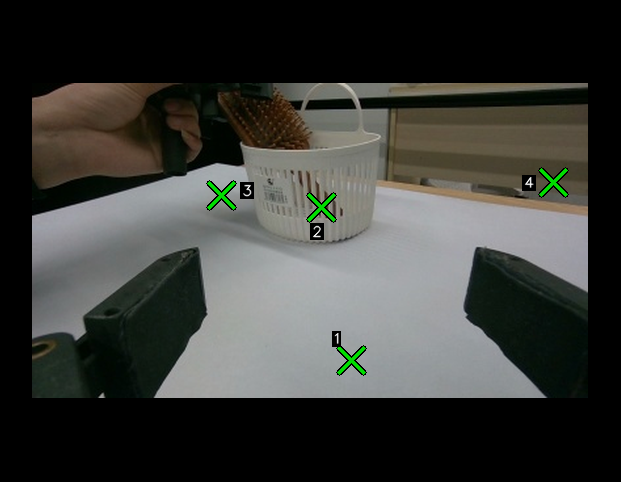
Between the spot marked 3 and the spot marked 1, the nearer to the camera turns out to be the spot marked 1.
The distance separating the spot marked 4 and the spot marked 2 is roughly 51.3 inches.
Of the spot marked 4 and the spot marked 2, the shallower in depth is the spot marked 2.
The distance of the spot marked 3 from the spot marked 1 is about 15.0 inches.
